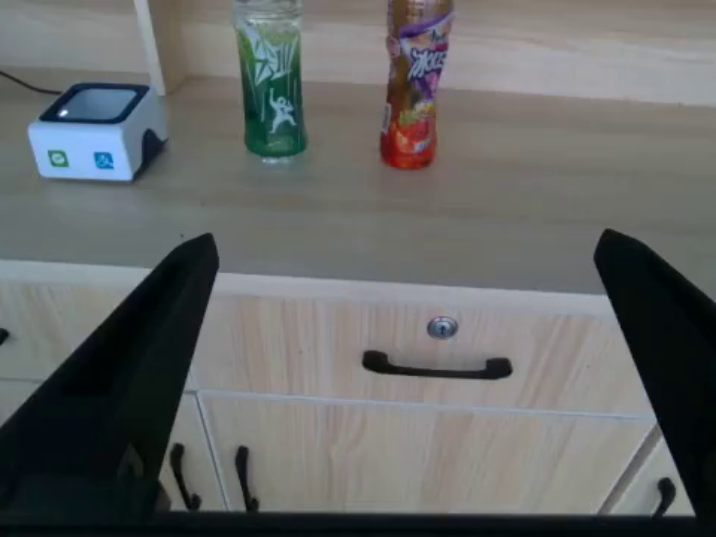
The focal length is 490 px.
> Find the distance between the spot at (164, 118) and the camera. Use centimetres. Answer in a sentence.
The camera is separated from the spot at (164, 118) by 47.8 cm.
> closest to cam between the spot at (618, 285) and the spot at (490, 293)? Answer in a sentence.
Checking the spot at (618, 285) against the spot at (490, 293), the one with less depth is the spot at (618, 285).
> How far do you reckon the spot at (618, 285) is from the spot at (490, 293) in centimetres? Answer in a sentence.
distance from the spot at (618, 285) to the spot at (490, 293) is roughly 21.8 cm
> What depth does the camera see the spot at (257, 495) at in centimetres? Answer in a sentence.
As far as I can tell, the spot at (257, 495) is 46.3 cm from the camera.
